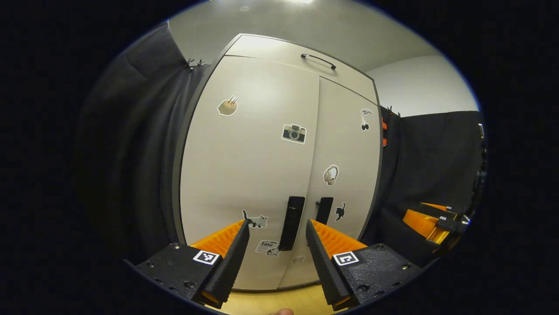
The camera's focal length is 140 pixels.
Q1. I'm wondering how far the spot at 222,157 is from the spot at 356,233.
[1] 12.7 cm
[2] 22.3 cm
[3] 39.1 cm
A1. 3

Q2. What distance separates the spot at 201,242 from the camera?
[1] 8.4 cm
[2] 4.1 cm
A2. 1

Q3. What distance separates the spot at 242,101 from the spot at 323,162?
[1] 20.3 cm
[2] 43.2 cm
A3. 1

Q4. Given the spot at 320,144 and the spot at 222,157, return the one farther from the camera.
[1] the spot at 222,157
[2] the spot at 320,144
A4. 2

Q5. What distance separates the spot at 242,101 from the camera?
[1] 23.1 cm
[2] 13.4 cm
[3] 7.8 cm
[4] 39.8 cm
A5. 1

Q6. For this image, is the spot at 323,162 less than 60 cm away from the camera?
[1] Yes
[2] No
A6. 1

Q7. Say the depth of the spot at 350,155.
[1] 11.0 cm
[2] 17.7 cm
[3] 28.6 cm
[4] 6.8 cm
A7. 3

